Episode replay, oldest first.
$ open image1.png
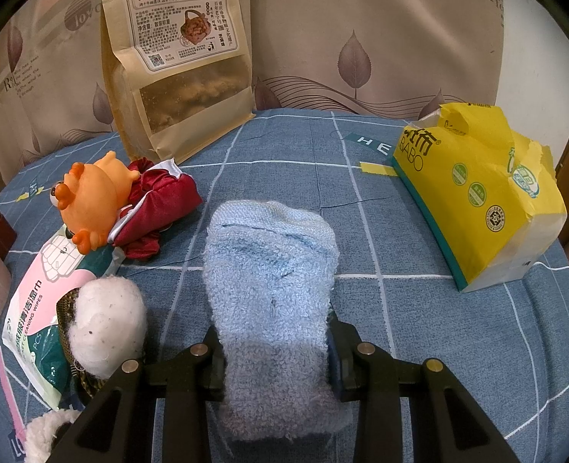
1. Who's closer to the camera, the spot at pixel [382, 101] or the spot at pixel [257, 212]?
spot at pixel [257, 212]
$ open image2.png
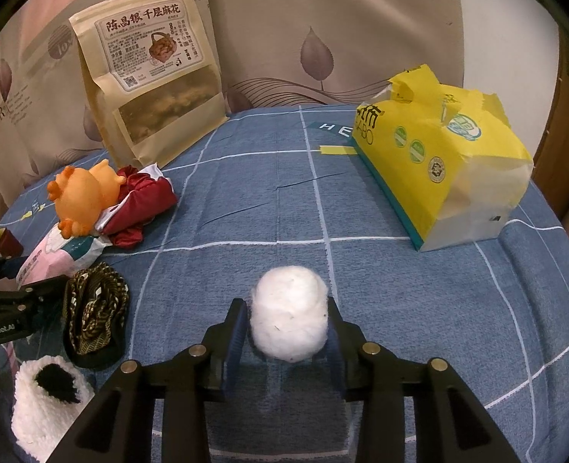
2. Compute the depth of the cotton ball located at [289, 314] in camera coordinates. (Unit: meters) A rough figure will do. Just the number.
0.09
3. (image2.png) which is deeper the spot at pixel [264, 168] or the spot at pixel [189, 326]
spot at pixel [264, 168]
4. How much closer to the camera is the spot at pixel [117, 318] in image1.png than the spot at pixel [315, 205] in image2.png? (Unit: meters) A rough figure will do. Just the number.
0.11
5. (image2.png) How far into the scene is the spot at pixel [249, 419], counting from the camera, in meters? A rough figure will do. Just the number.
0.08
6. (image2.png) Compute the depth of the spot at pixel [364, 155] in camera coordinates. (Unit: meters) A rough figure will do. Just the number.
0.21
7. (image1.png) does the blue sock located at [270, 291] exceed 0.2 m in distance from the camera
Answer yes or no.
no
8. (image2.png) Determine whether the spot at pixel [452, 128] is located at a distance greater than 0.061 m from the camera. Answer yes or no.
yes
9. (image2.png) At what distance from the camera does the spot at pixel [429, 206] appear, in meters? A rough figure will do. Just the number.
0.13
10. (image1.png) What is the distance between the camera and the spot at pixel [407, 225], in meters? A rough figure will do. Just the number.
0.17
